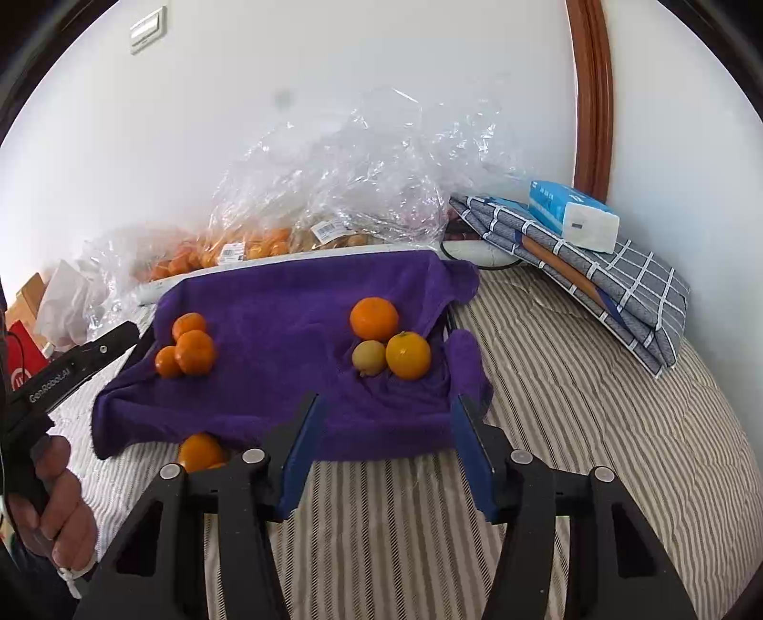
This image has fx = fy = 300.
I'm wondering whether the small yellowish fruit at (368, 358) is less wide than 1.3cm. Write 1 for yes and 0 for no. 0
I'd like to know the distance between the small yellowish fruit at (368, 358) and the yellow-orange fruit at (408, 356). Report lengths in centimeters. A string stretched from the small yellowish fruit at (368, 358) to the yellow-orange fruit at (408, 356) would measure 3.1cm.
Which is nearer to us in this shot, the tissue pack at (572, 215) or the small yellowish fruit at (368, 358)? Comparing how far the tissue pack at (572, 215) and the small yellowish fruit at (368, 358) are from the camera, the nearer is the small yellowish fruit.
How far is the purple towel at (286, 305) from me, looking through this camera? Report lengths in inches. The camera is separated from the purple towel at (286, 305) by 11.9in.
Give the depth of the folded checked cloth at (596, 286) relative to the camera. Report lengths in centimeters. The distance from the camera to the folded checked cloth at (596, 286) is 22.5cm.
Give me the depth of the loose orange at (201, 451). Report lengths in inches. The camera sees the loose orange at (201, 451) at a depth of 6.2in.
